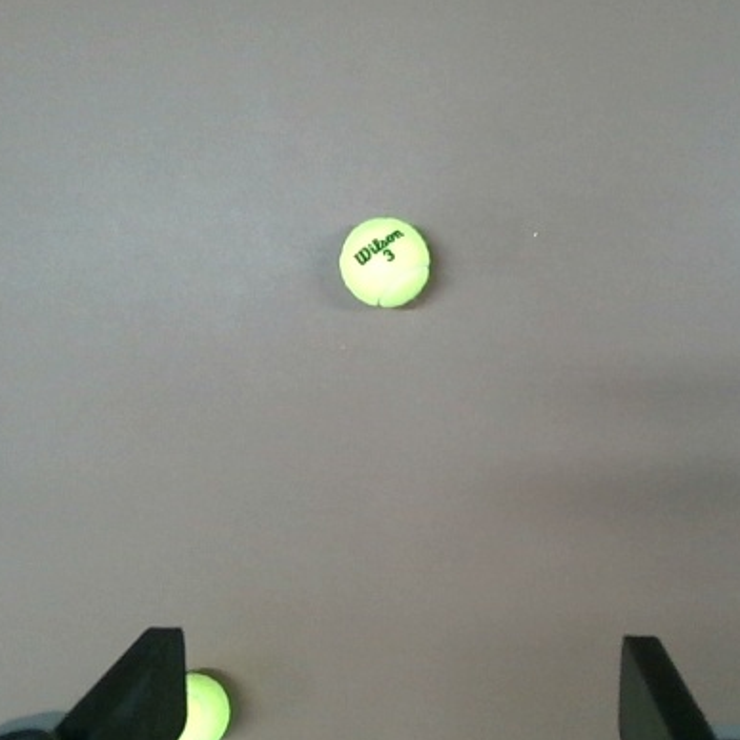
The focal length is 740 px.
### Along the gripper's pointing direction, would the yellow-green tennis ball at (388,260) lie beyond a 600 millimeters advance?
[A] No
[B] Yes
[A]

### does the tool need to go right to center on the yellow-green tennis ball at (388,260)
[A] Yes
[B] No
[B]

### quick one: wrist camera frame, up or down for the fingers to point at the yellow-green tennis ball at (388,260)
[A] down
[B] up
[B]

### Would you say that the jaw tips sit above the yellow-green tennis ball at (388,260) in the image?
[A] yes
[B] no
[B]

